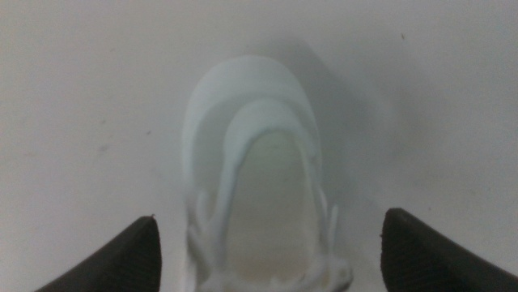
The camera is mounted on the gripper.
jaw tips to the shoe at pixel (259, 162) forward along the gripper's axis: 0.02 metres
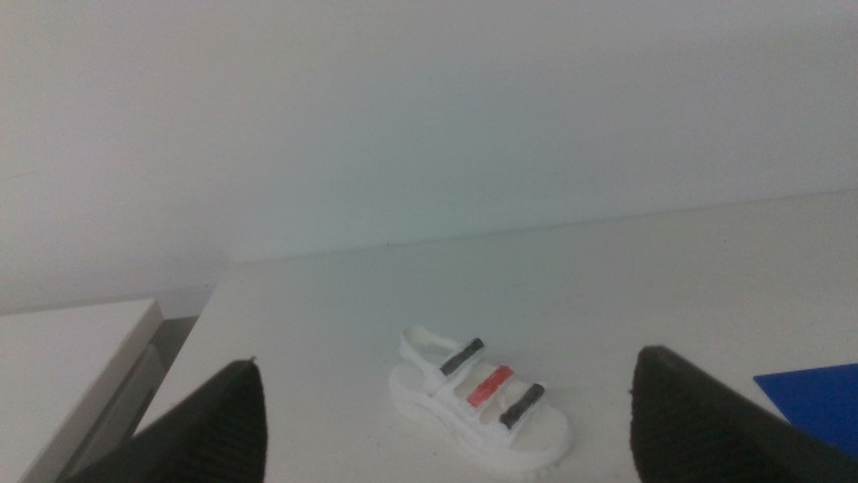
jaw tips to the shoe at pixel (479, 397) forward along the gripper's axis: 0.20 metres
